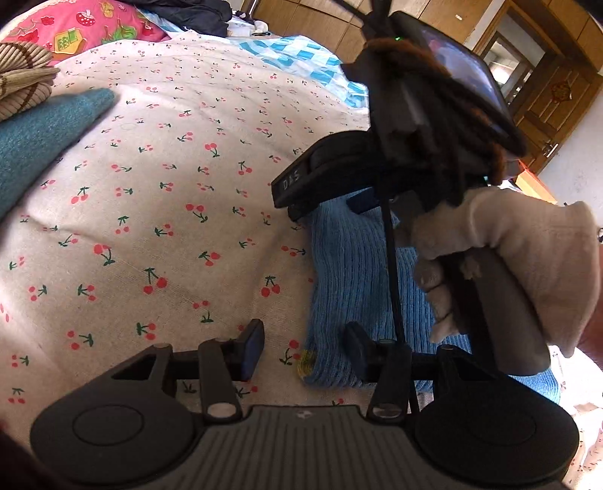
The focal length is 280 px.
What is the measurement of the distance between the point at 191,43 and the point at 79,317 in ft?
2.08

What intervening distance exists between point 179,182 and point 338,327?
155mm

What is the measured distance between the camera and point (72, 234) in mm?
127

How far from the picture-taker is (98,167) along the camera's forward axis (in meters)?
0.17

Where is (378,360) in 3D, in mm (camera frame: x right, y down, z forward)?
(28, 37, 97)

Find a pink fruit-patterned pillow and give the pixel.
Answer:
[86, 29]

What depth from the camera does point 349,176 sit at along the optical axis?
5.66 inches

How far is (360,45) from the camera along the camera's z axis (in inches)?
63.45

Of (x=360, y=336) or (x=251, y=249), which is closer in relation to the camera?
(x=360, y=336)

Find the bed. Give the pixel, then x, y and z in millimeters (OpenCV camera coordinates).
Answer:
(150,189), at (-110, -53, 177)

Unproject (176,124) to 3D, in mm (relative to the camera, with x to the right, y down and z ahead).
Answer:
(-124, -134, 231)

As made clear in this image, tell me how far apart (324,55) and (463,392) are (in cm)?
110.3

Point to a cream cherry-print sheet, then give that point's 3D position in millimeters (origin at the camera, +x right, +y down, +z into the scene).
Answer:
(158, 210), at (-98, -34, 169)

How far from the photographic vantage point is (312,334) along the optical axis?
0.516 feet

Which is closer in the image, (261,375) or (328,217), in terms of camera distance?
(261,375)

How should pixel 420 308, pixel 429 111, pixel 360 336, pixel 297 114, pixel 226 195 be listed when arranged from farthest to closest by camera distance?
pixel 297 114 > pixel 226 195 > pixel 420 308 > pixel 360 336 > pixel 429 111

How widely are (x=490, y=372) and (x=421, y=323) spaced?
4.08 inches

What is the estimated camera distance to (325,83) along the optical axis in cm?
58.4

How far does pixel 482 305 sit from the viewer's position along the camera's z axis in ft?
0.37

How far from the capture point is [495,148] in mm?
98

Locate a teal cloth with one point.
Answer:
(42,143)
